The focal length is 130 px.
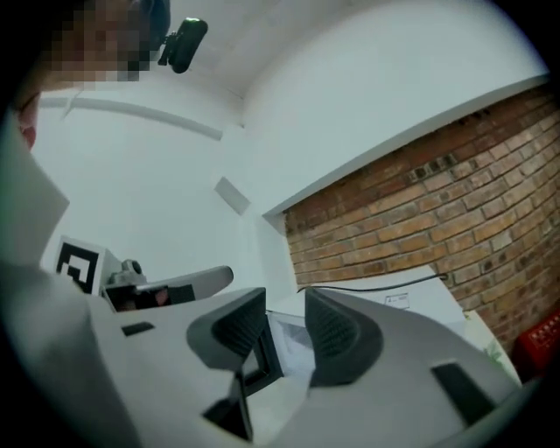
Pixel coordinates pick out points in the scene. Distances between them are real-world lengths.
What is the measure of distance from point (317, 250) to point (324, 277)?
14.0cm

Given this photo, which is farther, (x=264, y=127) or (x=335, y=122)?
(x=264, y=127)

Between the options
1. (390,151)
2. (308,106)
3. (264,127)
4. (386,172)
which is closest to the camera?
(390,151)

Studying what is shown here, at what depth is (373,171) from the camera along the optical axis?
0.481m

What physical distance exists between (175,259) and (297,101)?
3.381 ft

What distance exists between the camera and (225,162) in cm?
73.3

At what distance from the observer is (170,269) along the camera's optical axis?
0.456m

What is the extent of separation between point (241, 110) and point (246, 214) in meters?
1.242

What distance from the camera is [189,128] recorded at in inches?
28.84

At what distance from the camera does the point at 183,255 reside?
0.518 m

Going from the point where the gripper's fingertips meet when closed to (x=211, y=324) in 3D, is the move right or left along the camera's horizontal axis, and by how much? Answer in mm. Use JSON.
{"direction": "left", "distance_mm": 28}

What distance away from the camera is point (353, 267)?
517mm

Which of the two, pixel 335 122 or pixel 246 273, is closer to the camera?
pixel 335 122

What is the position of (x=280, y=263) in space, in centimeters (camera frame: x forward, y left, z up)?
(71.2, 2.2, -22.8)

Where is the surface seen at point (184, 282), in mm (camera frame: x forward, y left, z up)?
(96, 90, -54)

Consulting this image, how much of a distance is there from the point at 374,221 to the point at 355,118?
16.27 inches

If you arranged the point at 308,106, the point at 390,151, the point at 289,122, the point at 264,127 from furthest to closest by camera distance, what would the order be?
the point at 264,127 → the point at 289,122 → the point at 308,106 → the point at 390,151

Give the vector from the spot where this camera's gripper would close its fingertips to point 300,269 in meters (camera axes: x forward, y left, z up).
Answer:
(0.605, -0.097, -0.206)

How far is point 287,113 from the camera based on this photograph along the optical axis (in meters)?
0.639

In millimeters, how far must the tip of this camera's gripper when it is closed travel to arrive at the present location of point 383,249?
522

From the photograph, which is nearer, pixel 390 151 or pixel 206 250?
pixel 390 151

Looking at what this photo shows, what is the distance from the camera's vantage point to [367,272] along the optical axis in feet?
1.556

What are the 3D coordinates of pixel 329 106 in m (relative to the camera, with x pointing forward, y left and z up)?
(0.459, -0.200, 0.520)

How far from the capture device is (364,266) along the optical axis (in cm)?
48.7

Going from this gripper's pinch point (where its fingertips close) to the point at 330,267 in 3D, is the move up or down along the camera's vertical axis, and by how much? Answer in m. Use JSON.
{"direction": "down", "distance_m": 0.160}

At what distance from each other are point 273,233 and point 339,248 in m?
0.369
